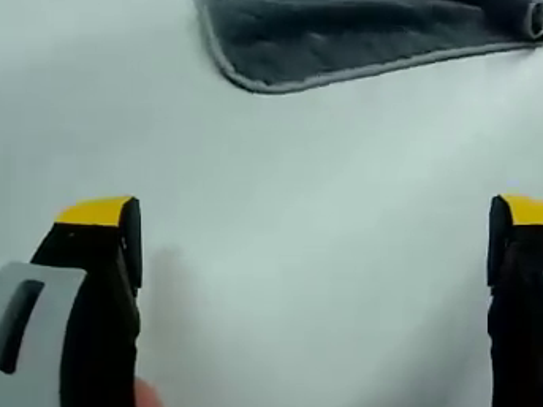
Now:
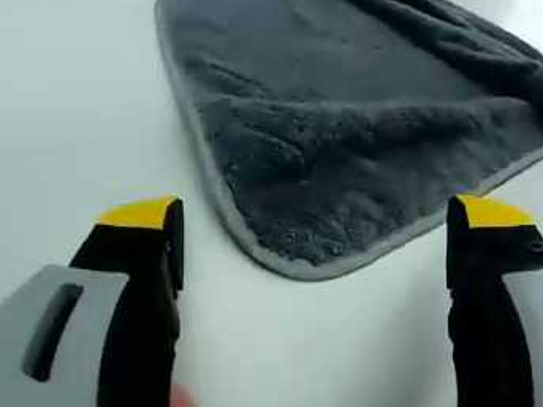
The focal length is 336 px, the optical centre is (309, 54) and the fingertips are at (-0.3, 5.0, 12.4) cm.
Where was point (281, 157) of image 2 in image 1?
[262, 30]
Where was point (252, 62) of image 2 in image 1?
out of view
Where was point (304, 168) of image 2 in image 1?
[278, 37]
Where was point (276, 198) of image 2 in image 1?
[255, 52]
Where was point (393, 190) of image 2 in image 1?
[335, 53]
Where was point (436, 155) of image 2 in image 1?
[375, 35]
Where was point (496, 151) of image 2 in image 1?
[435, 39]
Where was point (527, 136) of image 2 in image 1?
[474, 33]
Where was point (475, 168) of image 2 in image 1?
[409, 46]
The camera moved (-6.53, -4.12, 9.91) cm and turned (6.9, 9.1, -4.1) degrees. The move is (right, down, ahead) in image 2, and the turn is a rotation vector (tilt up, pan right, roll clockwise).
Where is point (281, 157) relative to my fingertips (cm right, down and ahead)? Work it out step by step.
Same point in image 1: (262, 30)
Lens distortion: small
With the camera's turn undone = (262, 30) rotated by (-6.9, -9.1, 4.1) degrees = (206, 65)
Shift in y = 65 − 157 = -92 px
Pixels from centre = 65 − 54 = 11 px
Depth = (focal length × move down − pixels from centre × move ahead) ÷ shift = (336 × (-4.12) − 11 × 9.91) ÷ (-92) = (-1384.32 − 109.01) ÷ (-92) = -1493.33 ÷ (-92) = 16.2 cm
Right of the camera = (x − centre x) × depth ÷ focal length = (281 − 309) × 16.2 ÷ 336 = -1.3 cm
Down from the camera = (y − centre y) × depth ÷ focal length = (157 − 54) × 16.2 ÷ 336 = 5.0 cm
From the fingertips = (right, down, depth) − fingertips = (-1.3, 5.0, 16.2) − (-0.3, 5.0, 12.4) = (-1.0, 0.0, 3.8) cm
Would the fingertips close on that exact spot? no
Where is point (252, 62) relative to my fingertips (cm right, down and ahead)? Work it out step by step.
Same point in image 1: out of view, so can't triangulate
Depth ≈ 22.3 cm
Right of the camera = (x − centre x) × depth ÷ focal length = (252 − 309) × 22.3 ÷ 336 = -3.8 cm
Down from the camera = (y − centre y) × depth ÷ focal length = (62 − 54) × 22.3 ÷ 336 = 0.5 cm
From the fingertips = (right, down, depth) − fingertips = (-3.8, 0.5, 22.3) − (-0.3, 5.0, 12.4) = (-3.5, -4.5, 9.9) cm
Would the fingertips close on that exact spot? no
